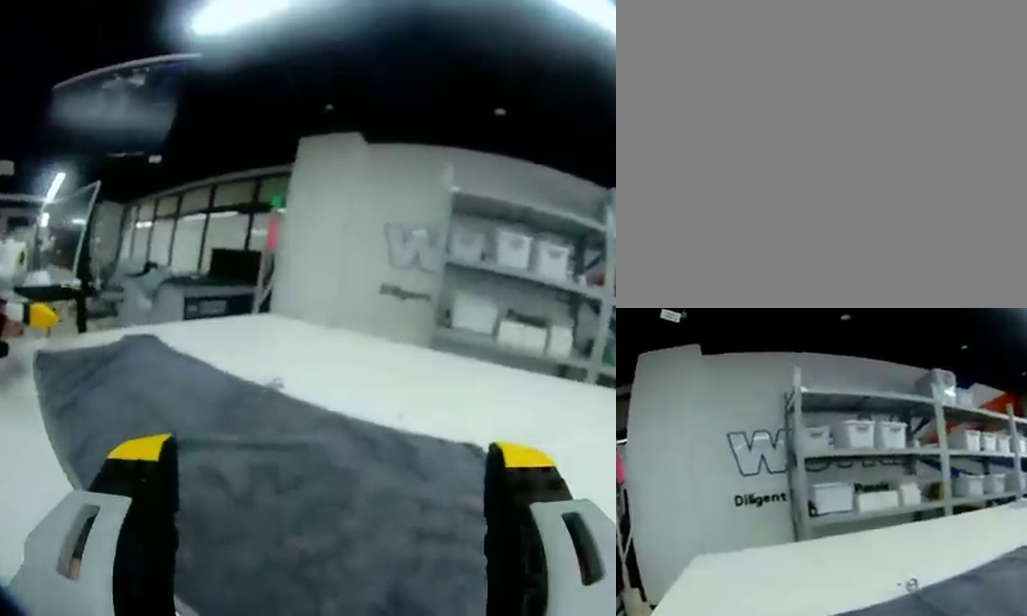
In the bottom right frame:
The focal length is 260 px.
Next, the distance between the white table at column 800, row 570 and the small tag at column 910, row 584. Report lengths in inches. 11.3 inches
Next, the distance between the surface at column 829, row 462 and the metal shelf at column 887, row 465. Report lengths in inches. 28.8 inches
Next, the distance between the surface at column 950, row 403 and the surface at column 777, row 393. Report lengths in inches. 76.5 inches
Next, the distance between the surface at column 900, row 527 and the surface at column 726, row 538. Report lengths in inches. 75.8 inches
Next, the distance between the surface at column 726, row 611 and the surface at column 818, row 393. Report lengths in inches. 82.4 inches
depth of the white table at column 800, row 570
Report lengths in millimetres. 605 millimetres
